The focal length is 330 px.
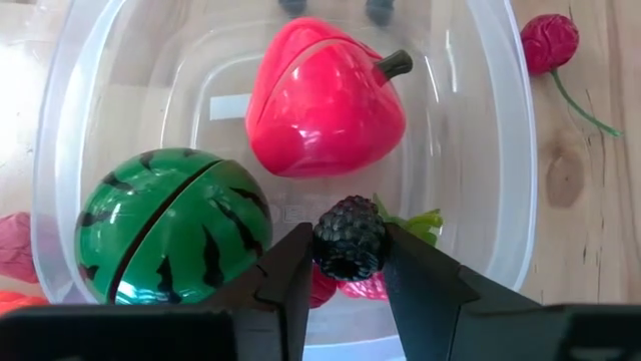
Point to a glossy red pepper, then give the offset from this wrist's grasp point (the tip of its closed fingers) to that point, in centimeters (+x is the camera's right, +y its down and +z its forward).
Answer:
[321, 100], offset (-1.1, -4.5, -0.8)

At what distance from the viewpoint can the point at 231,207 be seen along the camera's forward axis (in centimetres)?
10.0

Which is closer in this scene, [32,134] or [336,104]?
[336,104]

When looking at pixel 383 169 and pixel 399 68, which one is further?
pixel 383 169

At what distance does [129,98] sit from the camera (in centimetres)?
16.7

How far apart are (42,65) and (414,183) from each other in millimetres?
206

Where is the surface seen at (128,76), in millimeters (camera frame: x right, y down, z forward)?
(-103, -56, 170)

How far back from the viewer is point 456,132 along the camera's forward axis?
0.511 feet

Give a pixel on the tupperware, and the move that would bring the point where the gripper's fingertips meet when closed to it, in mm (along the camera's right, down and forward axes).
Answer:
[501,150], offset (74, -34, 43)

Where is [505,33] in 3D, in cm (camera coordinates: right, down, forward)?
(9.2, -7.6, 16.3)

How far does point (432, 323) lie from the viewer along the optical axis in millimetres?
69

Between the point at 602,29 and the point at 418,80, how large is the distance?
9.8cm

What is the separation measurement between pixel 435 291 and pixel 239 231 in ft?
0.19

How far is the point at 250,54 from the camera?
0.554 ft

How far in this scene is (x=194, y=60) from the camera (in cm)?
17.0

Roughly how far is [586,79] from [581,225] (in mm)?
72

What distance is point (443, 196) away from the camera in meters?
0.15

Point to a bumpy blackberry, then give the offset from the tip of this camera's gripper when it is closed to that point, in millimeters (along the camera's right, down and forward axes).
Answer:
(349,238), offset (-3, -3, -16)

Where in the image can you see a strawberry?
(363, 287)

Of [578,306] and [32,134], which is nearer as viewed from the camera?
[578,306]

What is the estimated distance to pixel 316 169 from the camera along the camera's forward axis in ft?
0.38
